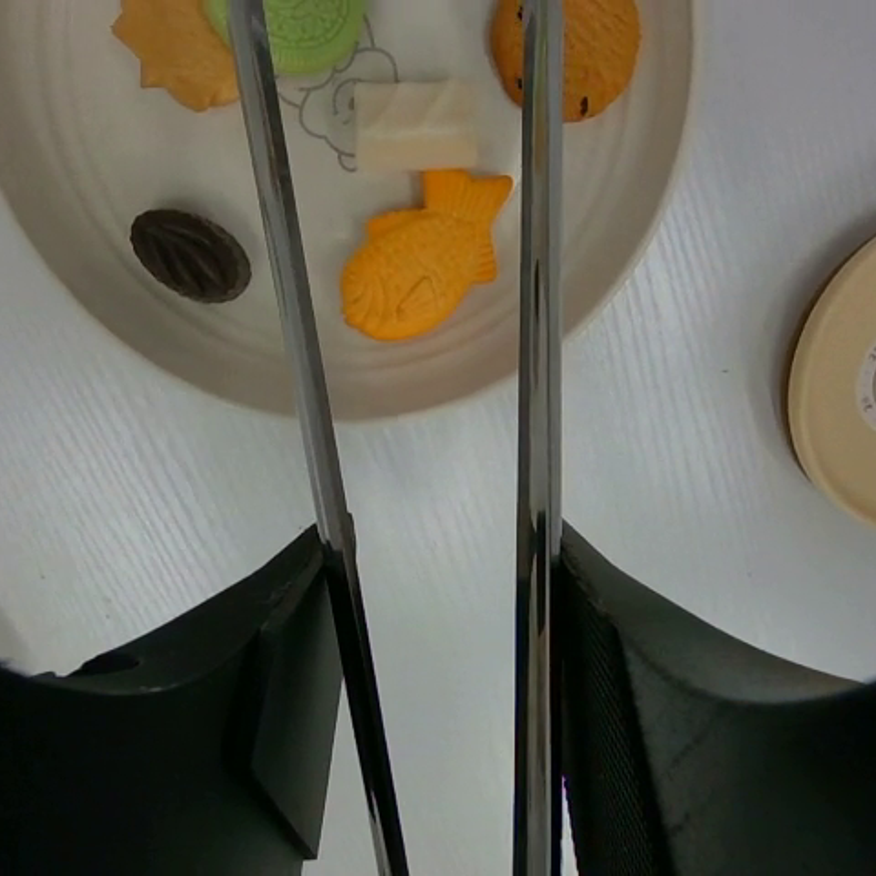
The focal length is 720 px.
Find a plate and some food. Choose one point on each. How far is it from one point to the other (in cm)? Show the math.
Plate: pixel (88, 150), depth ≈ 20.7 cm
Food: pixel (420, 260), depth ≈ 21.1 cm
Gap across the image ≈ 10.2 cm
Depth gap = 21.1 - 20.7 = 0.4 cm
Total distance = √(gap across the image² + depth gap²) = √(10.2² + 0.4²) = 10.2 cm
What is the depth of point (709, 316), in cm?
23.9
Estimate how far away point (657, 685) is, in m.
0.07
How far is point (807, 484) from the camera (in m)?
0.26
